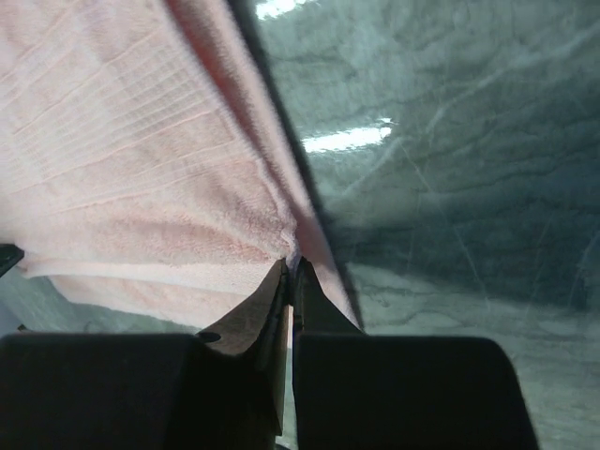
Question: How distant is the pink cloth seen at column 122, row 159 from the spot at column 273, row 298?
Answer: 12.6 centimetres

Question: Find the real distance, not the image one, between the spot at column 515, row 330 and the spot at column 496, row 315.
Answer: 0.8 centimetres

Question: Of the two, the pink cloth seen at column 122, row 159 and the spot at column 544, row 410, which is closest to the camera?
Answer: the spot at column 544, row 410

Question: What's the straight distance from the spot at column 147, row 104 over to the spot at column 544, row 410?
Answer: 20.1 centimetres

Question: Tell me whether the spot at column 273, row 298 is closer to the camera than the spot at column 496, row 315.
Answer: yes

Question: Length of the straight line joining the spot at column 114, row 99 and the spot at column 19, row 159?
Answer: 12.7 centimetres

